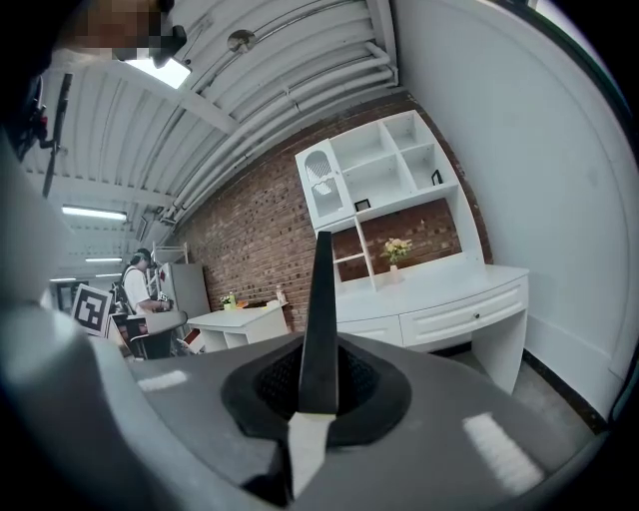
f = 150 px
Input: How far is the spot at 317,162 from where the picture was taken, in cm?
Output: Depth: 100.3 cm.
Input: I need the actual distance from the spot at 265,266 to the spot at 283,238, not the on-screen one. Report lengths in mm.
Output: Estimated: 380 mm.
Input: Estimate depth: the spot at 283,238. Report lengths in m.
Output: Roughly 1.475 m from the viewpoint.
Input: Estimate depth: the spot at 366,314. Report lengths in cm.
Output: I'd estimate 58.1 cm.
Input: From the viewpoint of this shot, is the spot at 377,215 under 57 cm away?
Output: no
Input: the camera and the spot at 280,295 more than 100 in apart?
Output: no
